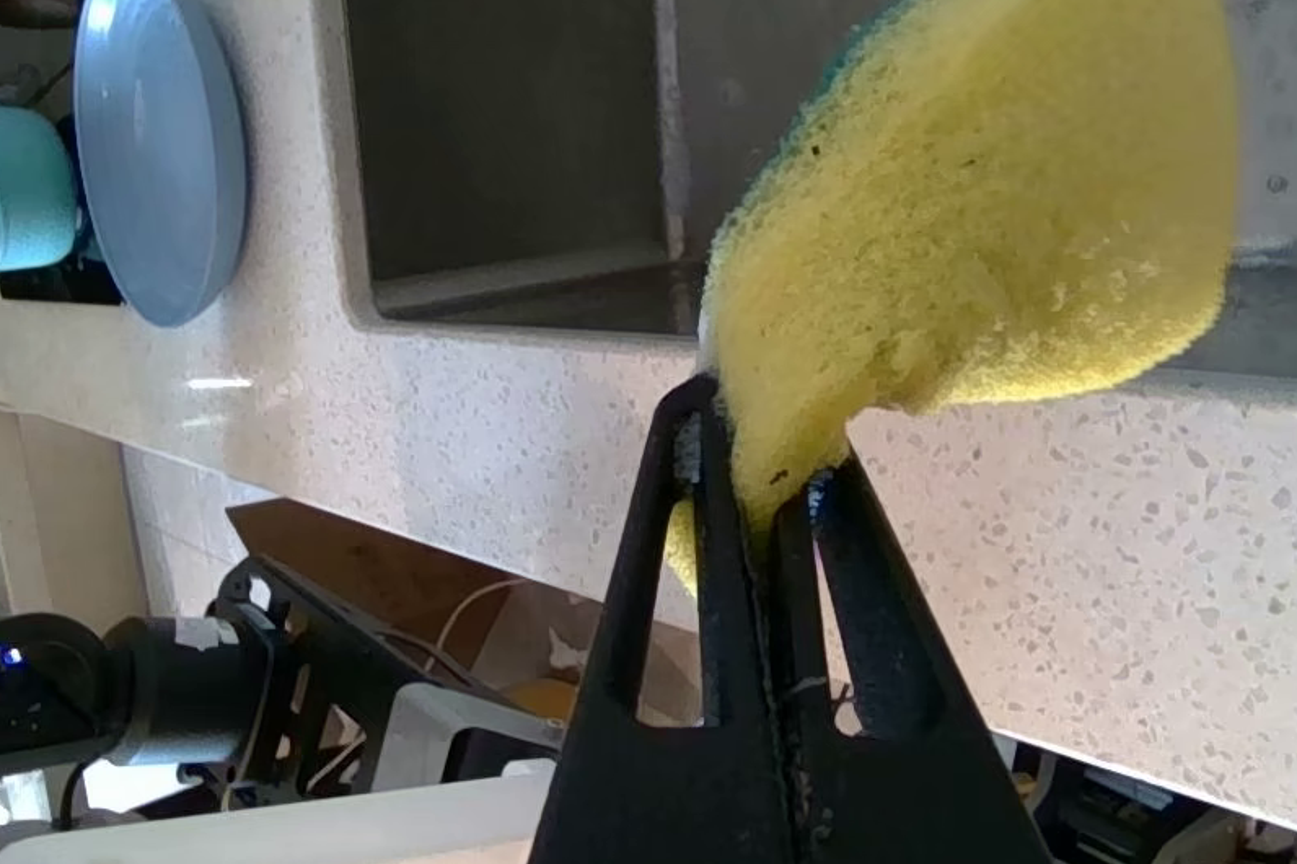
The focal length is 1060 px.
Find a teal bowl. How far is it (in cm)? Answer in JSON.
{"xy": [21, 212], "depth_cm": 68.4}
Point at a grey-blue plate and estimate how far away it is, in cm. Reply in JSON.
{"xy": [158, 110], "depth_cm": 60.4}
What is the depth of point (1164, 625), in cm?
25.3
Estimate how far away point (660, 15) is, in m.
0.617
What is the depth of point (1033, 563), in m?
0.274
